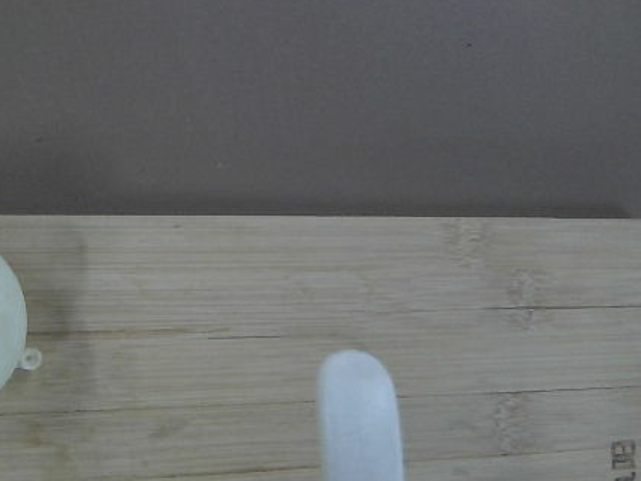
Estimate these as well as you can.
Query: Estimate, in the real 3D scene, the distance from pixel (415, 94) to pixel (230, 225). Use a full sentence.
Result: A straight line from pixel (415, 94) to pixel (230, 225) would be 9.2 cm long.
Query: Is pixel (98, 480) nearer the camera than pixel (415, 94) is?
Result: Yes.
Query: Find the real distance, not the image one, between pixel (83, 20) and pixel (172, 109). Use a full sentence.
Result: The Euclidean distance from pixel (83, 20) to pixel (172, 109) measures 4.3 cm.
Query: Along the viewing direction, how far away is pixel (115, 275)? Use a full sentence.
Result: In camera coordinates, pixel (115, 275) has a depth of 23.0 cm.
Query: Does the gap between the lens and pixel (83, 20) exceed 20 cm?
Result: Yes.
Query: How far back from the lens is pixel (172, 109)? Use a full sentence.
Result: The camera is separated from pixel (172, 109) by 25.3 cm.
